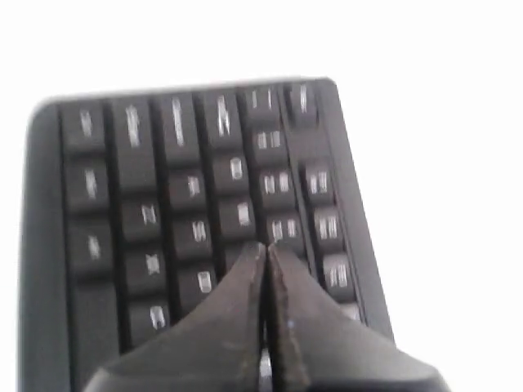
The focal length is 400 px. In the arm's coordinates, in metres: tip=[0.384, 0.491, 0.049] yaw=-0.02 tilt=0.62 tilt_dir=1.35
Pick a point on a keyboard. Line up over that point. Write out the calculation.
Keyboard: at (147, 180)
Going straight down, the gripper lands at: (241, 289)
Error right in the image ≈ -0.043 m
Error up in the image ≈ 0.043 m
Image right, in the arm's axes = (cos(yaw), sin(yaw)) = (cos(-0.02), sin(-0.02)) = (1.000, -0.020)
Image up, in the arm's axes = (-sin(yaw), cos(yaw)) = (0.020, 1.000)
Move = error right * image right + error up * image up = -0.043 * (1.000, -0.020) + 0.043 * (0.020, 1.000) = (-0.042, 0.044) m
Target = tip + move = (0.384, 0.491) + (-0.042, 0.044) = (0.342, 0.535) m
Distance to move = sqrt((-0.042)^2 + 0.044^2) = 0.061 m
Lined up to begin with (within 0.02 m)? 0.061 >= 0.02, so no
